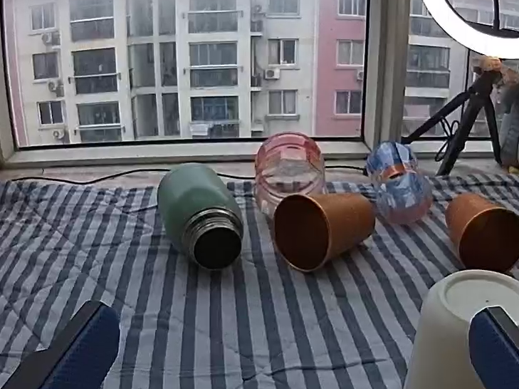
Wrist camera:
Which way along the image's horizontal axis does the copper cup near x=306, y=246 need to go to meet the green flask? Reply with left or right.
Answer: Left
Is the gripper opening of 0.1 meters wide enough to fit around the green flask? Yes or no?
Answer: Yes
